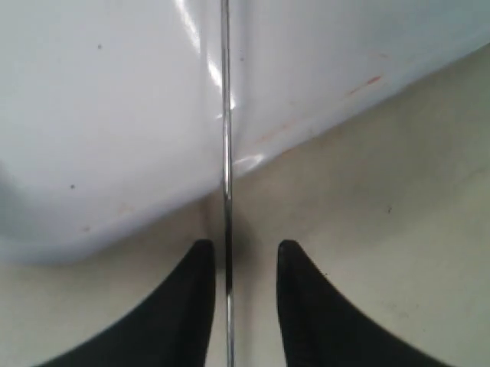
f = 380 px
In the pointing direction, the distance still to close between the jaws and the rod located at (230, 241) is 15 mm.
